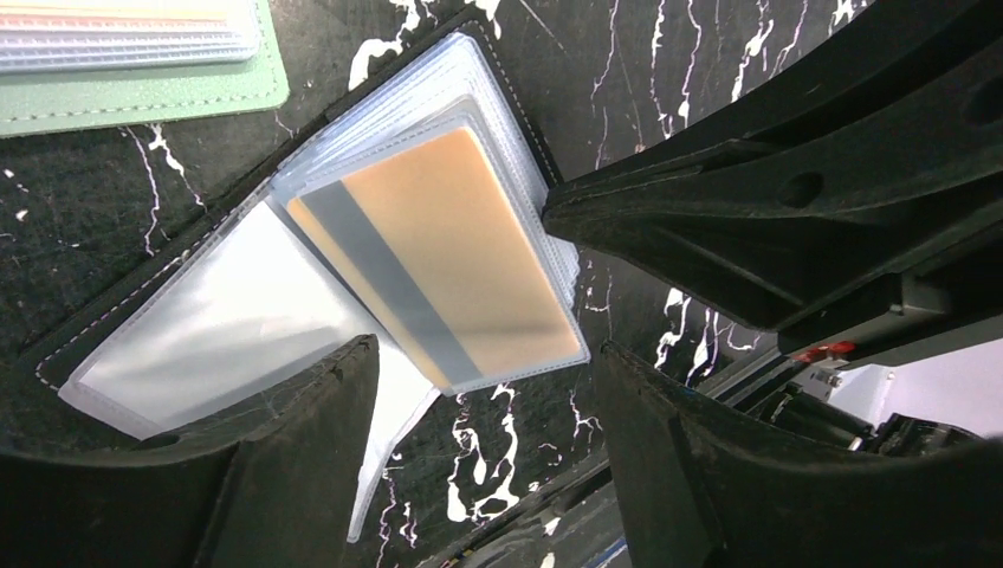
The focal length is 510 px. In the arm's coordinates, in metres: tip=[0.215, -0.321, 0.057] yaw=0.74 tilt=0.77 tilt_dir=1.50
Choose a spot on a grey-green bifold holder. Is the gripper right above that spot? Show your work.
Grey-green bifold holder: pixel (75, 99)
Going straight down, the gripper lands at: (456, 330)
Offset right in the image ≈ -0.080 m
Offset up in the image ≈ 0.069 m
Image right, in the arm's axes = (cos(yaw), sin(yaw)) = (cos(0.74), sin(0.74)) = (0.738, 0.674)
Image up, in the arm's axes = (-sin(yaw), cos(yaw)) = (-0.674, 0.738)
Move = offset right × image right + offset up × image up = -0.080 × (0.738, 0.674) + 0.069 × (-0.674, 0.738) = (-0.106, -0.003) m
New position = tip + move = (0.215, -0.321) + (-0.106, -0.003) = (0.109, -0.324) m
Length of the move = √((-0.106)² + (-0.003)²) = 0.106 m
Lined up (within 0.02 m)? 0.106 ≥ 0.02, so no
